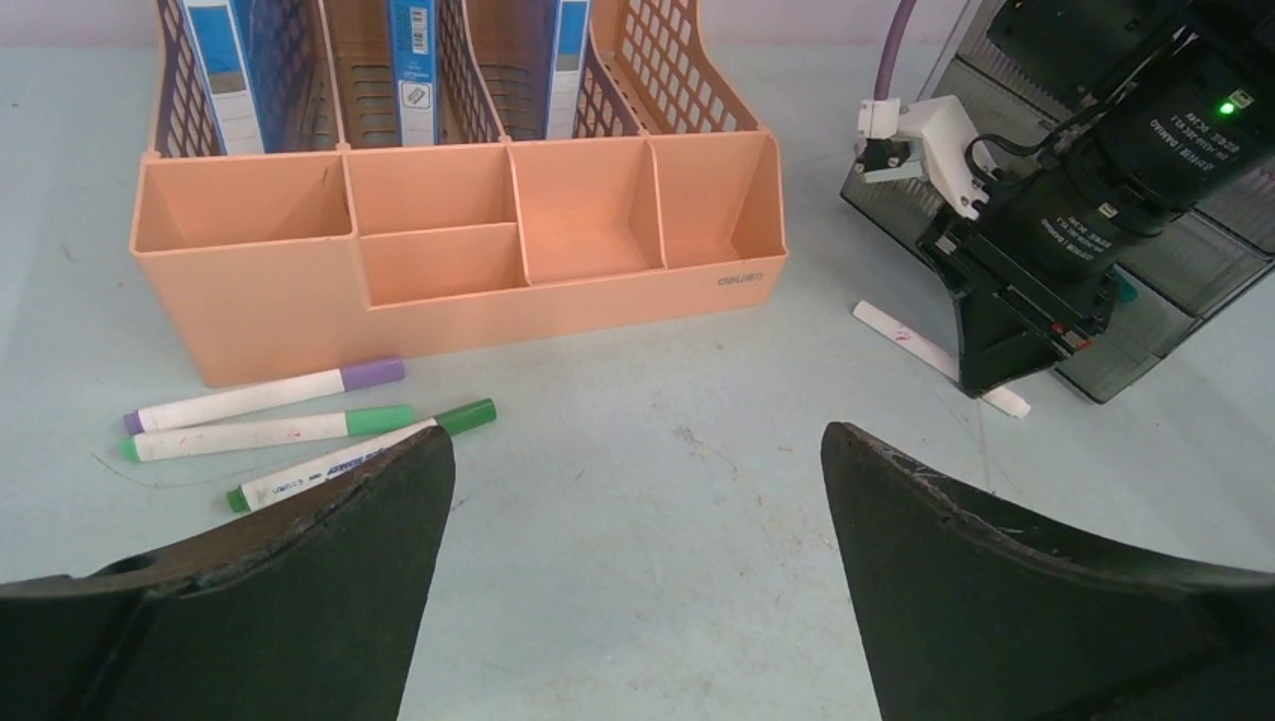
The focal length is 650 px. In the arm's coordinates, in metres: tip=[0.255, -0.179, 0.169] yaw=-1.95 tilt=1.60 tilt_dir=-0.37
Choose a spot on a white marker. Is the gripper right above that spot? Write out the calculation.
White marker: at (209, 439)
Spot straight below the gripper: (568, 657)
Offset right in the picture ≈ -0.171 m
Offset up in the picture ≈ 0.080 m
Picture right, in the arm's axes = (cos(yaw), sin(yaw)) = (cos(-1.95), sin(-1.95)) = (-0.370, -0.929)
Picture up, in the arm's axes = (-sin(yaw), cos(yaw)) = (0.929, -0.370)
Move = offset right × picture right + offset up × picture up = -0.171 × (-0.370, -0.929) + 0.080 × (0.929, -0.370) = (0.138, 0.129) m
Goal = tip + move = (0.255, -0.179) + (0.138, 0.129) = (0.393, -0.050) m
Length of the move = √(0.138² + 0.129²) = 0.189 m
Lined up (within 0.02 m)? 0.189 ≥ 0.02, so no
